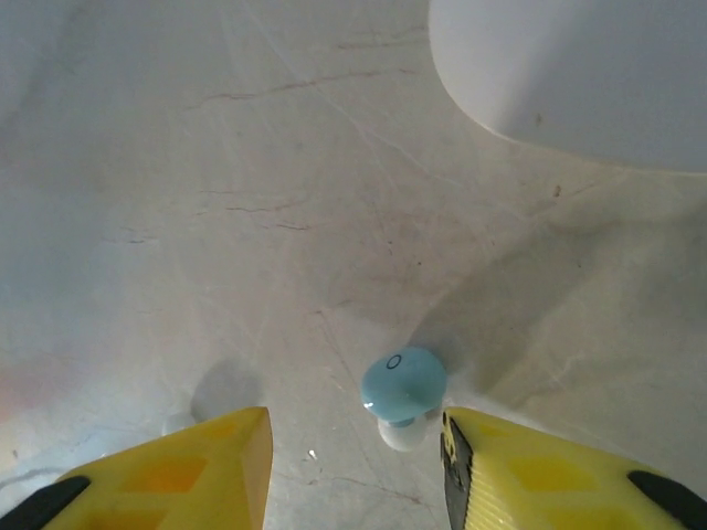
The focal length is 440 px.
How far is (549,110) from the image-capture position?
0.061 m

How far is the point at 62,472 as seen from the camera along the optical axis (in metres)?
0.233

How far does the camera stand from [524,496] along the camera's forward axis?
5.8 cm

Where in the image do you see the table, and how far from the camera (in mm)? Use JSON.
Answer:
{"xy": [167, 167], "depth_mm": 140}

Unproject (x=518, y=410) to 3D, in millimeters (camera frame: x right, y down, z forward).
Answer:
(39, 33, 99)

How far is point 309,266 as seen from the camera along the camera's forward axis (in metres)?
0.120

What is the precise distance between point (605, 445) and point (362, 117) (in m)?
0.090

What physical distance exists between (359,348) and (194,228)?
67 mm

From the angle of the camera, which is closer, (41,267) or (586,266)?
(586,266)

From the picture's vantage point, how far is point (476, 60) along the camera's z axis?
65 millimetres

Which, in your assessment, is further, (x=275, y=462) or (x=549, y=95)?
(x=275, y=462)

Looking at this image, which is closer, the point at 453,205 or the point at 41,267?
the point at 453,205

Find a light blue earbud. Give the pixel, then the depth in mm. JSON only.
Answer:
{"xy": [403, 387], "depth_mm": 98}

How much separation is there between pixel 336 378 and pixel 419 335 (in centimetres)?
3.0

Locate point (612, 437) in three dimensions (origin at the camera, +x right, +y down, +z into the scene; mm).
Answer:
(55, 36, 90)

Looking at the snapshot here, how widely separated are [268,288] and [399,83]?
2.66 inches

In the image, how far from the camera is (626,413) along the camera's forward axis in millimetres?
87

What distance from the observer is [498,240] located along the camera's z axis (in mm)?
93

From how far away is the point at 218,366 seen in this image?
0.487ft
